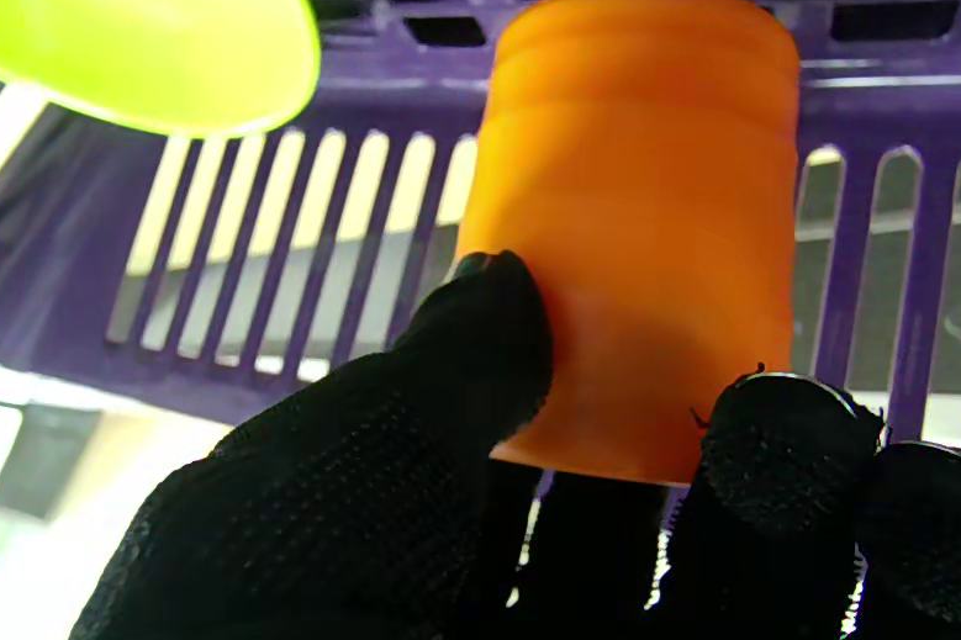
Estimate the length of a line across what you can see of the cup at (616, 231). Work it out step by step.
Actual size ≈ 6.5 cm
Edges: (459, 226), (794, 238)
Size in the image = √((794 - 459)² + (238 - 226)²) = 335 px
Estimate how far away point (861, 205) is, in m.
0.198
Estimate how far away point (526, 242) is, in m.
0.123
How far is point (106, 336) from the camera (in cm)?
28.4
